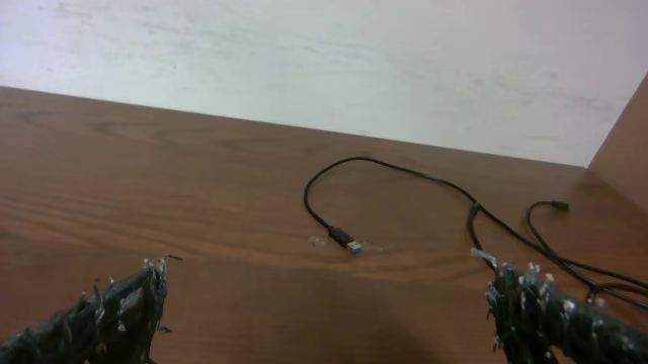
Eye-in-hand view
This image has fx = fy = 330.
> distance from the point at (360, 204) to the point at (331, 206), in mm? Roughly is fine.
40
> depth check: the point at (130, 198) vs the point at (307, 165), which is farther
point at (307, 165)
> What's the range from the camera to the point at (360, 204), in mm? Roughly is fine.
435
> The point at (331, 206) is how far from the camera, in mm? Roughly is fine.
423
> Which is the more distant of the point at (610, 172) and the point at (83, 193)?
point at (610, 172)
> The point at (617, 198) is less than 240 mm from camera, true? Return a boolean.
false
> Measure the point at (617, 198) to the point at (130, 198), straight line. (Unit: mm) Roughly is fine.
762
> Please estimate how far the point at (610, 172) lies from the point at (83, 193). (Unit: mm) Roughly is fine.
847
